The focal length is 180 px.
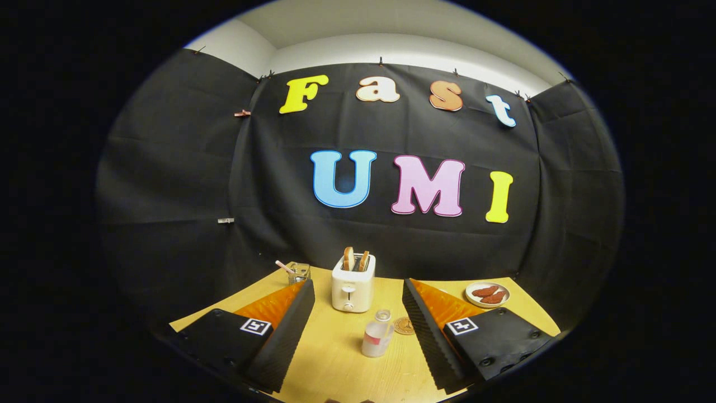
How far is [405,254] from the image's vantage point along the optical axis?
0.822 m

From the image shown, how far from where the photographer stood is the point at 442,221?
801 mm

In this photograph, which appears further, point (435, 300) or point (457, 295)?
point (457, 295)

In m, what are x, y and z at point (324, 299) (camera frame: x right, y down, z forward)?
(-0.136, 0.364, 0.563)

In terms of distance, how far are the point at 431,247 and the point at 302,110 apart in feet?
3.475

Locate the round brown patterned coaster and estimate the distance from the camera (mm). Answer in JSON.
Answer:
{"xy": [404, 326], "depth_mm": 406}

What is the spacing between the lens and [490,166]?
30.29 inches

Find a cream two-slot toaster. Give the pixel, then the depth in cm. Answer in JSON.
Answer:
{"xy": [352, 288], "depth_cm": 46.5}

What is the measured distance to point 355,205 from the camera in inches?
32.59

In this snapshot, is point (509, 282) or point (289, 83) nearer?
point (509, 282)

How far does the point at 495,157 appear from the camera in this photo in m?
0.764

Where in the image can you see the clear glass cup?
[298, 272]

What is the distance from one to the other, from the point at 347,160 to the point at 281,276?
0.664 metres

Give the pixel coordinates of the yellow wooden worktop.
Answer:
[335,364]

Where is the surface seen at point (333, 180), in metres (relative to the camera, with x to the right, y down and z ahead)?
(-0.138, -0.151, 0.831)

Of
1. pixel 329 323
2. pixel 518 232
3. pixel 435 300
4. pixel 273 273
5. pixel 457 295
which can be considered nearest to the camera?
pixel 435 300

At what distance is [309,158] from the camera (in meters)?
0.838

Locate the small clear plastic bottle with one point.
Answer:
(376, 337)

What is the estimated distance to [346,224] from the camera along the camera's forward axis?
835mm

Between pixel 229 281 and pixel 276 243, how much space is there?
40.6cm

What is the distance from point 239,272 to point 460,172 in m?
1.332

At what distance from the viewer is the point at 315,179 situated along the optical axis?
2.750ft
